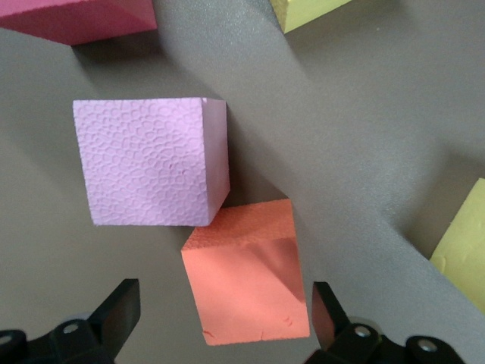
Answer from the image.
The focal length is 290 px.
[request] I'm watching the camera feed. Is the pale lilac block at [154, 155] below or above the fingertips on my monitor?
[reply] Above
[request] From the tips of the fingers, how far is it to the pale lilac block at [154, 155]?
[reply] Roughly 88 millimeters
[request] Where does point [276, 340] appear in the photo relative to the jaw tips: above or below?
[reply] Below
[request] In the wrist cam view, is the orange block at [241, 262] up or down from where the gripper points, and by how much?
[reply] Up: 25 millimeters
